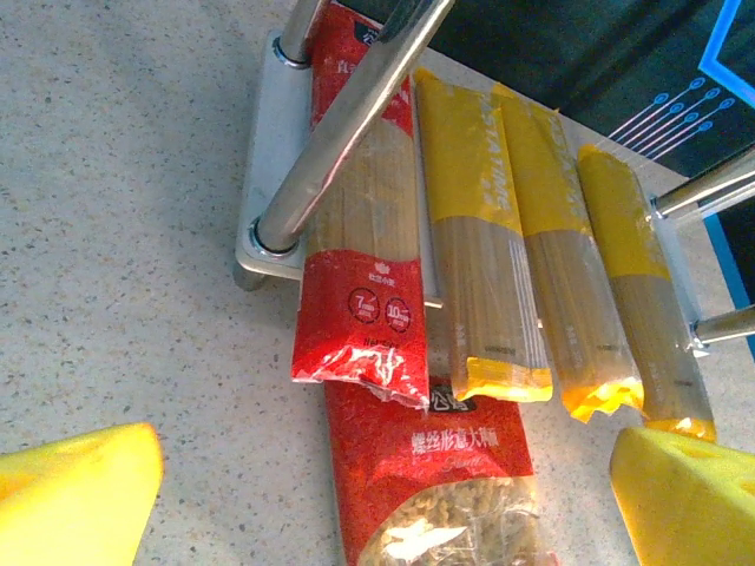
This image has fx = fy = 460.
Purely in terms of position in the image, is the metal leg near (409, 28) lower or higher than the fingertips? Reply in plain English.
In the image, the metal leg near (409, 28) appears higher than the fingertips.

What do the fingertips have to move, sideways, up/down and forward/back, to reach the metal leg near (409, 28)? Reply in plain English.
The fingertips will meet the metal leg near (409, 28) after a gripper-frame move of 0.7 cm right, 7.9 cm up and 9.6 cm forward.

